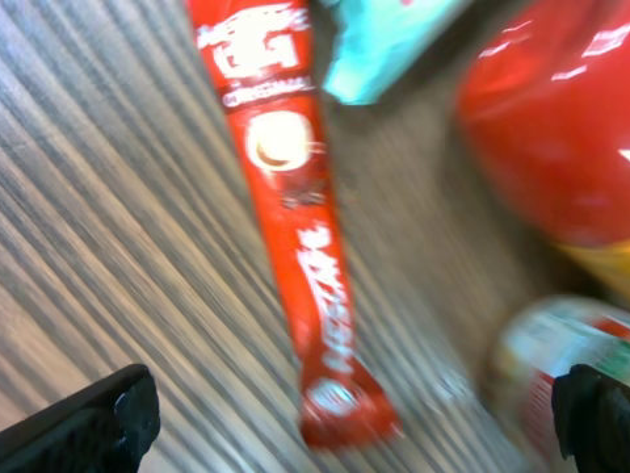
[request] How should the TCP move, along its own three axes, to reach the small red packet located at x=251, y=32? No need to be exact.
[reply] left by 3cm / up by 7cm / forward by 6cm
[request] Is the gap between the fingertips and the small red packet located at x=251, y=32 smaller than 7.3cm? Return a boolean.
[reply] false
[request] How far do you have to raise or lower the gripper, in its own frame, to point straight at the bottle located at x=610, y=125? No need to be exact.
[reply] up by 5cm
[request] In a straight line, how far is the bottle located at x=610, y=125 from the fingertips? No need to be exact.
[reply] 8cm
